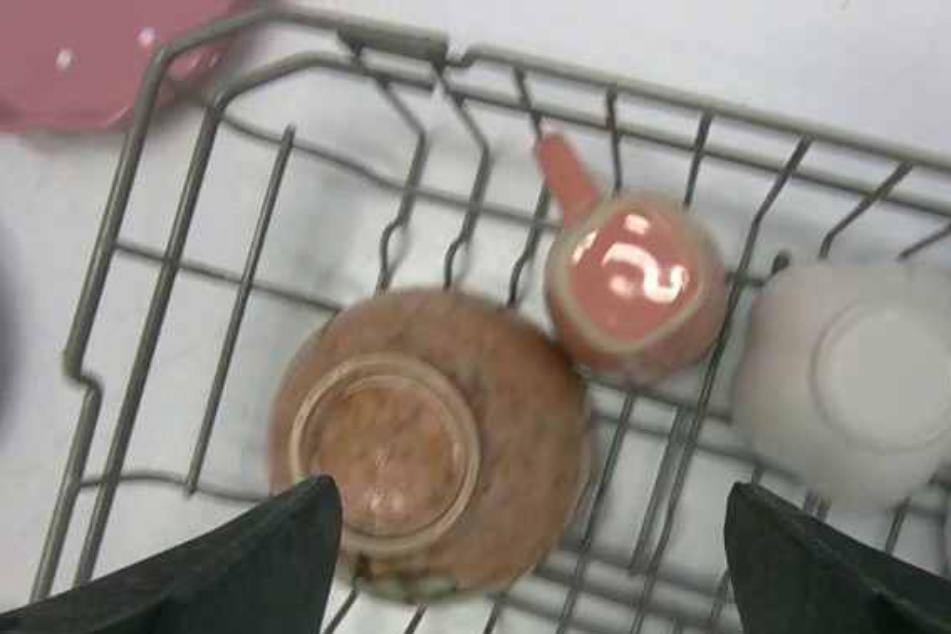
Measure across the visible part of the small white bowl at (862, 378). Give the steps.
True size ~ 8.8 cm
Edges: (860, 505), (867, 262)
Apparent size = sqrt((867 - 860)**2 + (505 - 262)**2) = 243 px
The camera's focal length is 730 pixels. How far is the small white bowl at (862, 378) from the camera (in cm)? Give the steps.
Distance = focal length * true size / apparent size = 730 * 8.8 / 243 = 26.4 cm
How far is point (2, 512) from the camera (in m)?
0.339
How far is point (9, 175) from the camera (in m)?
0.338
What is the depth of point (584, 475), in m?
0.276
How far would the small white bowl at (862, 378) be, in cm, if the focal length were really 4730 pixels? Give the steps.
Distance = focal length * true size / apparent size = 4730 * 8.8 / 243 = 171.3 cm
